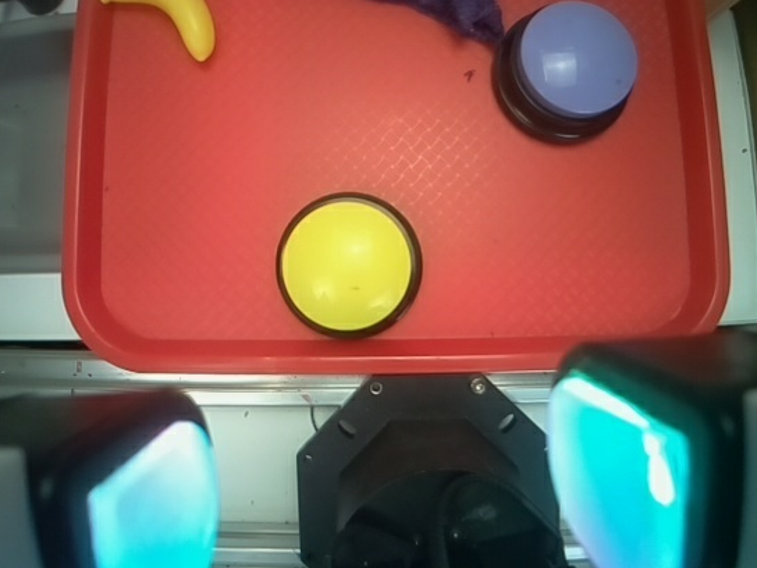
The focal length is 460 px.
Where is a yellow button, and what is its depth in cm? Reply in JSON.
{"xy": [347, 265], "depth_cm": 25.0}
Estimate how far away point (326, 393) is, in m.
0.278
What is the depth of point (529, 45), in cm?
26.3
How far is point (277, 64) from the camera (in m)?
0.290
